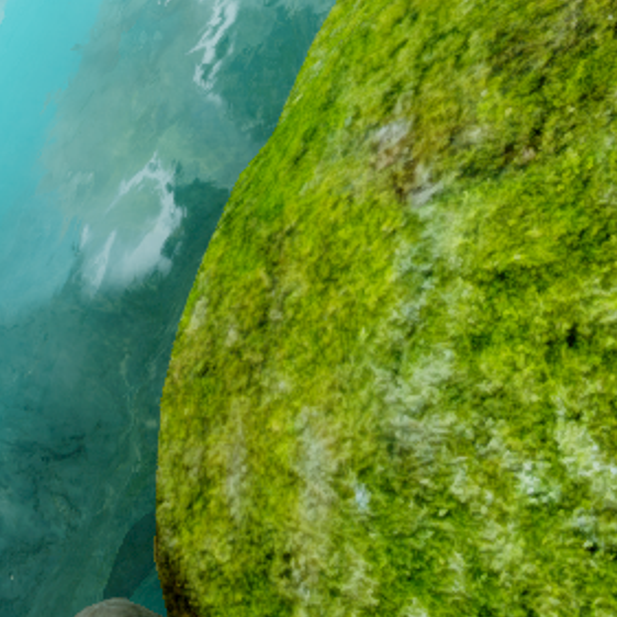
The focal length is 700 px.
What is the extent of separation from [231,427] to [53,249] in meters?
24.3

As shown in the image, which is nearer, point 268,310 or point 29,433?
point 268,310

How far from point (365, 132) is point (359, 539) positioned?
818 millimetres

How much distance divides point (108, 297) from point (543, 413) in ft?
75.7

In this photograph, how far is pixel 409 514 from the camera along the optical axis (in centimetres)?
125

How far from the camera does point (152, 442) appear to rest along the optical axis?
17991mm

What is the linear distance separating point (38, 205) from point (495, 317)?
27065 mm

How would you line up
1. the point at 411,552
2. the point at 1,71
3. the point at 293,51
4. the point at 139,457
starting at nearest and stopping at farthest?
the point at 411,552, the point at 139,457, the point at 293,51, the point at 1,71

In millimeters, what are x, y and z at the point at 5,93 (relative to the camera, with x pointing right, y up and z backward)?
(-11619, 8303, -27495)

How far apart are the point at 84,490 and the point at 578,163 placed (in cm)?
2235

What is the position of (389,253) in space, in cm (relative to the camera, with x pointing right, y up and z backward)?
(15, 10, -131)

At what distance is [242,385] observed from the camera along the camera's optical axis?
1.58 metres

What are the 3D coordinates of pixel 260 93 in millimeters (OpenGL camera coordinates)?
(-1541, 7066, -23086)

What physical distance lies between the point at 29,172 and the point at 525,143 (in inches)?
1092

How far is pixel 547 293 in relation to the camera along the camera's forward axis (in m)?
1.10

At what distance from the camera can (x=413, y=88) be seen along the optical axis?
143 cm

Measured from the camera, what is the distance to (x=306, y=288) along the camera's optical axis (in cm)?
146

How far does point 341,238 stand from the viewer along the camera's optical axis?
55.4 inches

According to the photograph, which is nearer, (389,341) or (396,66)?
(389,341)

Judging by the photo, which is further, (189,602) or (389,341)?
(189,602)

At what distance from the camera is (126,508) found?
17075 mm

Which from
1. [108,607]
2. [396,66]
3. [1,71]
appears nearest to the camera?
[396,66]

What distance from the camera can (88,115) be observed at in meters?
25.9
